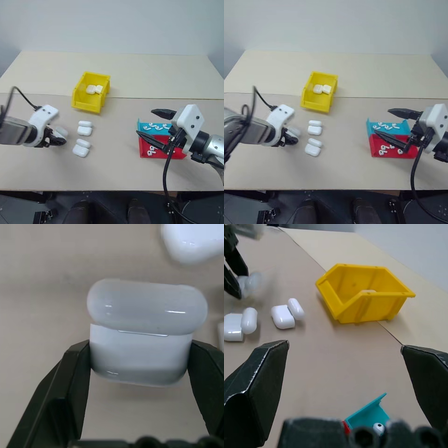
Quick one: point (218, 337) nearer the lens than point (208, 417)? Reply YES or NO.
NO
What is the distance between the camera and point (118, 306)? Tell me briefly.
Looks like 7.2 cm.
How far away does the white case at (141, 346) sit from the point where this was shot? Tell me briefly.
About 8.2 cm.
Is point (82, 363) out past 6 cm from the camera? Reply YES or NO.
YES
In this photo, does point (74, 419) lie less than 3 cm from the point the shot was taken from? Reply YES or NO.
NO
Where along the depth axis is point (67, 421), counting from the camera? Answer in a sentence.
I'd say 6.5 cm.
What's the z-distance of point (221, 423) from the camera? Tell me briefly.
About 6.4 cm.
